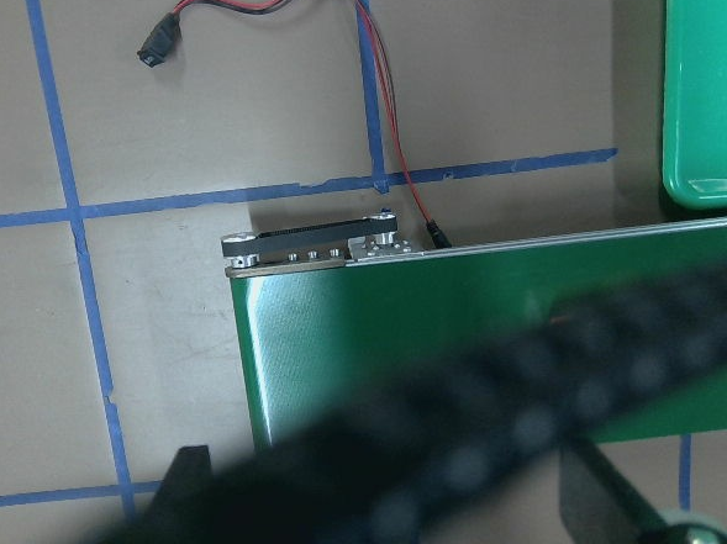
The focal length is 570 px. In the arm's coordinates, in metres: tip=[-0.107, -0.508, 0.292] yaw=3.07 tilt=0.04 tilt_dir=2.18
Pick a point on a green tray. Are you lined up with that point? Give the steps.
Green tray: pixel (695, 94)
Going straight down, the gripper lands at: (348, 288)
Offset right in the picture: about 0.266 m
Offset up in the picture: about 0.130 m
Picture right, in the arm's axes = (cos(yaw), sin(yaw)) = (cos(3.07), sin(3.07)) = (-0.997, 0.072)
Picture up, in the arm's axes = (-sin(yaw), cos(yaw)) = (-0.072, -0.997)
Move = offset right * picture right + offset up * picture up = 0.266 * (-0.997, 0.072) + 0.130 * (-0.072, -0.997) = (-0.275, -0.110) m
Target = tip + move = (-0.107, -0.508) + (-0.275, -0.110) = (-0.382, -0.618) m
Distance to move = sqrt((-0.275)^2 + (-0.110)^2) = 0.296 m
Lined up (within 0.02 m)? 0.296 >= 0.02, so no
